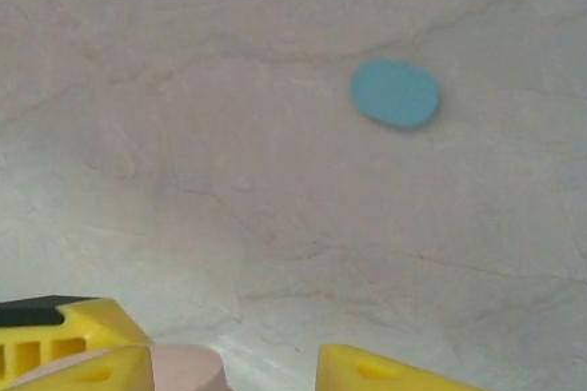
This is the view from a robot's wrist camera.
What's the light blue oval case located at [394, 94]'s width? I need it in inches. ~1.7 in.
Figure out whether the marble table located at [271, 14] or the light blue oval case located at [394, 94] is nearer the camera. The light blue oval case.
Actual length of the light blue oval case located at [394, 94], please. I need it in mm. ~61 mm.
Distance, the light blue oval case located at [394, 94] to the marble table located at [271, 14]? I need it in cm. ~12.8 cm.
